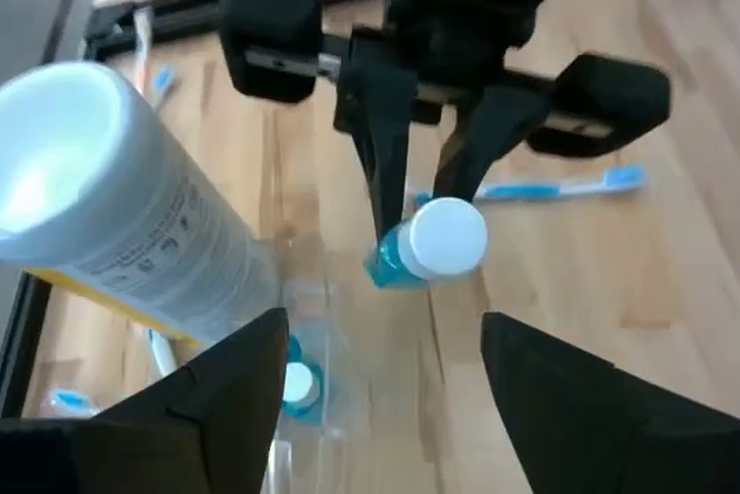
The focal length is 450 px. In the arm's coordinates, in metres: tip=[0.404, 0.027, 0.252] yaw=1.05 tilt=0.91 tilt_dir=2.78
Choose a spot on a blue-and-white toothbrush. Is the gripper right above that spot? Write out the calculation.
Blue-and-white toothbrush: at (622, 179)
Spot straight below the gripper: (426, 451)
Error right in the picture ≈ 0.177 m
Error up in the picture ≈ 0.195 m
Picture right, in the arm's axes = (cos(yaw), sin(yaw)) = (cos(1.05), sin(1.05)) = (0.498, 0.867)
Picture up, in the arm's axes = (-sin(yaw), cos(yaw)) = (-0.867, 0.498)
Move = error right × picture right + error up × picture up = 0.177 × (0.498, 0.867) + 0.195 × (-0.867, 0.498) = (-0.081, 0.251) m
Target = tip + move = (0.404, 0.027) + (-0.081, 0.251) = (0.323, 0.278) m
Distance to move = √((-0.081)² + 0.251²) = 0.264 m
Lined up (within 0.02 m)? 0.264 ≥ 0.02, so no
